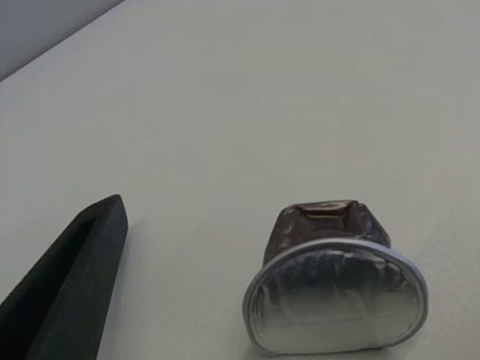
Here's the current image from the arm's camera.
the small dark foil-ended capsule at [336, 300] depth estimate: 10.2 cm.
the small dark foil-ended capsule at [336, 300] grasp width: 3.2 cm.
